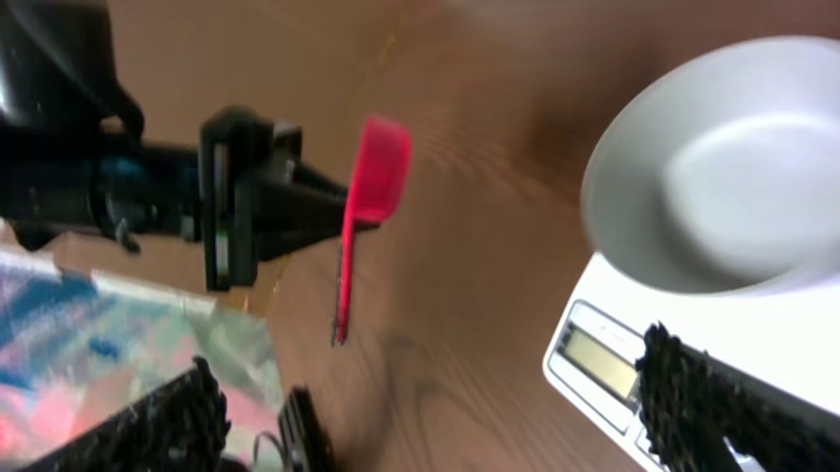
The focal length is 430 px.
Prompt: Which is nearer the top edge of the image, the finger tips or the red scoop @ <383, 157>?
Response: the red scoop @ <383, 157>

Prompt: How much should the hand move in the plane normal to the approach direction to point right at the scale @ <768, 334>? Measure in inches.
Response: right by 6.3 in, down by 2.0 in

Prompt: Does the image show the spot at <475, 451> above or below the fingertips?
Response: below

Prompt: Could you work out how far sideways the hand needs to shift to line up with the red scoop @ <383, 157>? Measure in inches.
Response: left by 0.7 in

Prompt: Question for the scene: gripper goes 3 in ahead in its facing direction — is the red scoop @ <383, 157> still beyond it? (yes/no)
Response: yes

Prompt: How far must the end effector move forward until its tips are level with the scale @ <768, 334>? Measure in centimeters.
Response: approx. 8.6 cm

